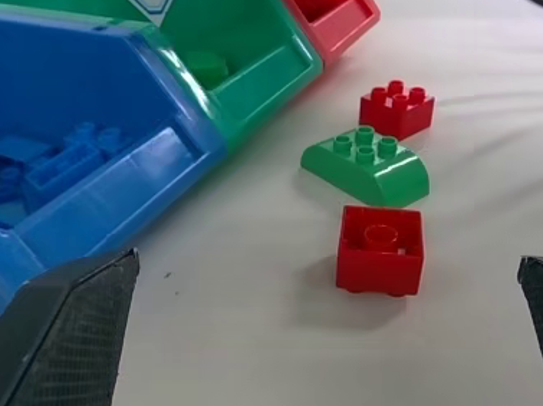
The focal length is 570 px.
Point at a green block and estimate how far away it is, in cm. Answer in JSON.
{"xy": [365, 162], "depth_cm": 27.1}
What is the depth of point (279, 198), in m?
0.286
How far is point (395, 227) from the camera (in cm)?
22.4
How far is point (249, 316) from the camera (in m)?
0.220
